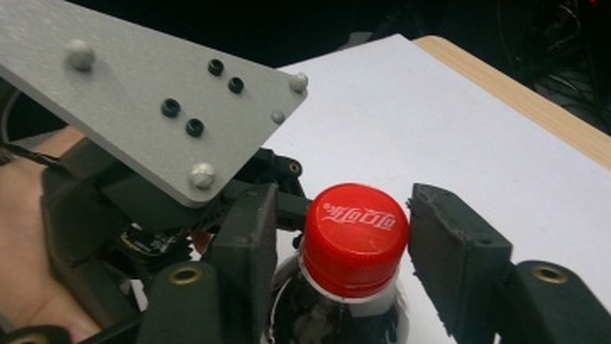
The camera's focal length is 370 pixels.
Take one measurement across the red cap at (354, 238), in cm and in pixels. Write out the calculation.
Actual size ≈ 3.5 cm
Opposite edges: (342, 301), (365, 185)
Size in pixels = sqrt((365 - 342)^2 + (301 - 185)^2) = 118 px
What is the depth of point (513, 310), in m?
0.068
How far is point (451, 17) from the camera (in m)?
1.417
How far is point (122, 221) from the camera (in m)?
0.122
